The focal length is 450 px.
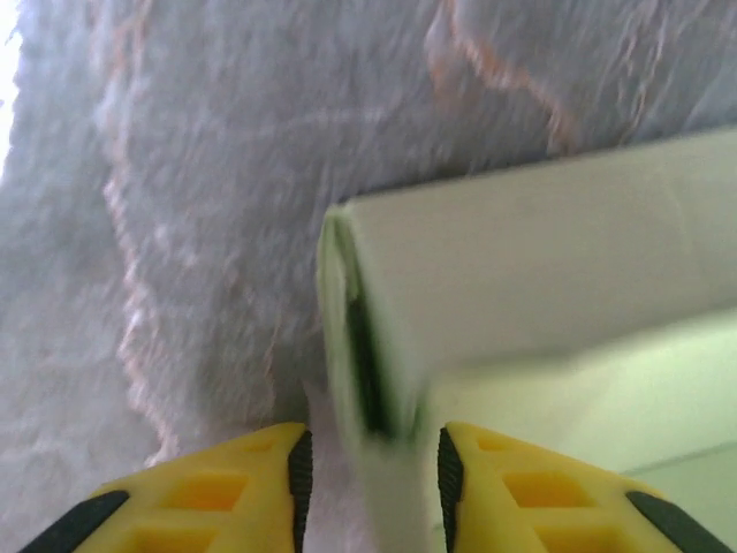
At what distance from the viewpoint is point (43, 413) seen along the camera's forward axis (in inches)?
3.11

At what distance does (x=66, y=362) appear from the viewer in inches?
2.93

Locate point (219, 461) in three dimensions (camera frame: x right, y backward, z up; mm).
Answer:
(-25, -72, -30)

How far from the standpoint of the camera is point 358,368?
79 mm

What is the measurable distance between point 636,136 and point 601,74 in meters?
0.01

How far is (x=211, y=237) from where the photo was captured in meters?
0.07

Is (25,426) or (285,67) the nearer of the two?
(285,67)

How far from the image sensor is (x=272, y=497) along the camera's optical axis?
2.51 inches

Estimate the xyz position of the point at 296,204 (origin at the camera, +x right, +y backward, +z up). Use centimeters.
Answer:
(-1.2, -6.8, 1.0)

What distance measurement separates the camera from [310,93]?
0.197 ft

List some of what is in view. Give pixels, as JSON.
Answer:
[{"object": "box", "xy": [541, 255]}]

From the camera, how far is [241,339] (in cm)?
7.9

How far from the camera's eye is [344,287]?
73mm

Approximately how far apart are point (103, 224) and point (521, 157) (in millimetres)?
63

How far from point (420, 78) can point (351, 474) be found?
0.09m

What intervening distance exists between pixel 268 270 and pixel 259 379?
0.02 meters
